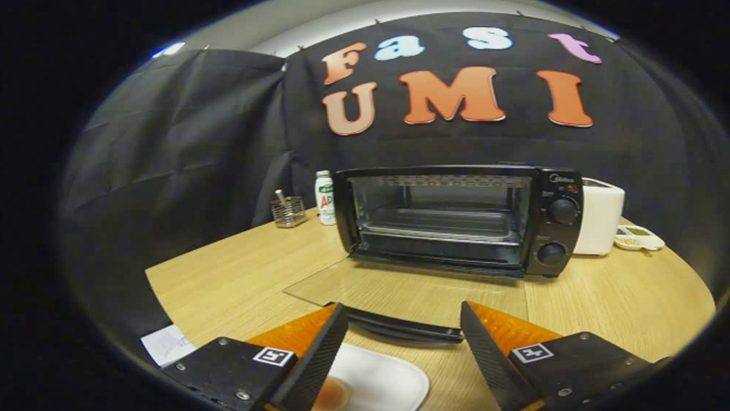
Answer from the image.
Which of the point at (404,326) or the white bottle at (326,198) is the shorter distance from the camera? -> point at (404,326)
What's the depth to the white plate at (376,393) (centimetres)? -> 12.8
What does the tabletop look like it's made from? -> Light wood or wood laminate
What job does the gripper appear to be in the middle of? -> Probably using a toaster oven
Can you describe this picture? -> A two-fingered gripper reaches over a table towards a black toaster oven with its door open, with a white dish below and colourful letters on a dark curtain behind.
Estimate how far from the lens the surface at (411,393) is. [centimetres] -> 12.3
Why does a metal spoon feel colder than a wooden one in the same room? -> Metal conducts heat away from your hand faster than wood does.
